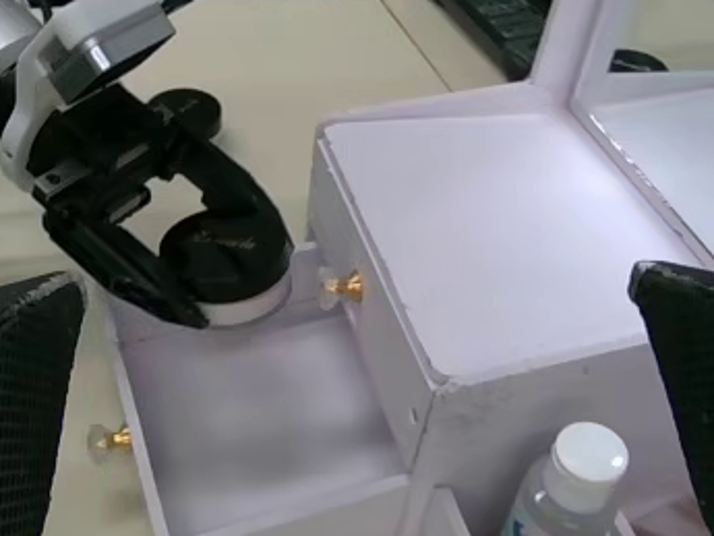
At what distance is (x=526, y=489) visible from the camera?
0.282 metres

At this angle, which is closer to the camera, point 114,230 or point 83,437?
point 114,230

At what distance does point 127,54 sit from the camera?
0.271 m

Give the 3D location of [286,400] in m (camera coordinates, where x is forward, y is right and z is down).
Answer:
(0.396, -0.035, 0.064)

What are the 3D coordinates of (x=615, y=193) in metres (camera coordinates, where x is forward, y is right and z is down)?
(0.357, 0.110, -0.032)

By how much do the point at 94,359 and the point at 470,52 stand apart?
43.3 cm

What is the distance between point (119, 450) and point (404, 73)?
40.0cm

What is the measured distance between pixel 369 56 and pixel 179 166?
35.8 centimetres

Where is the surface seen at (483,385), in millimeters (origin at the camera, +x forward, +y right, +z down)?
(272, 41, 38)

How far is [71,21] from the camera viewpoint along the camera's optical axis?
26.6cm

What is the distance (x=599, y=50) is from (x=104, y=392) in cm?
27.9

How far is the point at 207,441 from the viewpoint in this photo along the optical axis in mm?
374

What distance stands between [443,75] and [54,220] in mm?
412

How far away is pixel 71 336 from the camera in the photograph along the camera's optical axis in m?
0.095

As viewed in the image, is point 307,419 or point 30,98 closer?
point 30,98

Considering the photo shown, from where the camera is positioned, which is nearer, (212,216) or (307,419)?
(212,216)

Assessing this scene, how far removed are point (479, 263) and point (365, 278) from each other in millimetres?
46

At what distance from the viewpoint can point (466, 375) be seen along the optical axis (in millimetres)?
273

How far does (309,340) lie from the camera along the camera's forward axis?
42.3 cm

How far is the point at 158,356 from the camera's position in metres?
0.401

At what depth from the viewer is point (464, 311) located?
29.5cm
